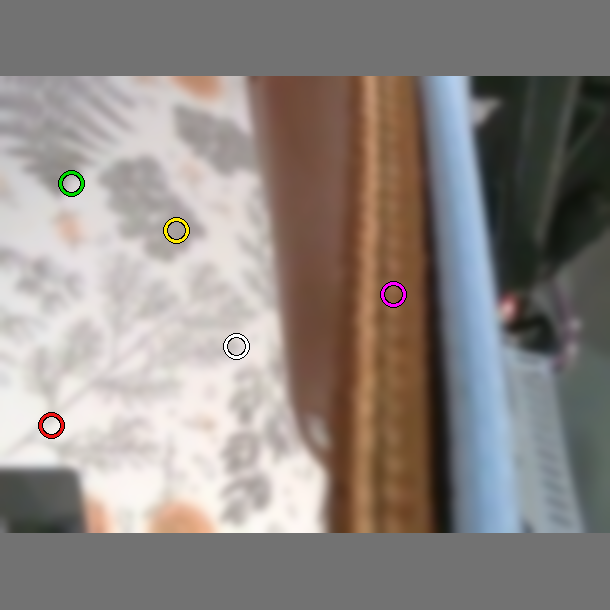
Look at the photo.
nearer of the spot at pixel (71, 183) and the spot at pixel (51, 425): spot at pixel (51, 425)
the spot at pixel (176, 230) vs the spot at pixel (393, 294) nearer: spot at pixel (393, 294)
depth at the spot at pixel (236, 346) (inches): 16.8
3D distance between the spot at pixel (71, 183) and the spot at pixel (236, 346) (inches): 4.4
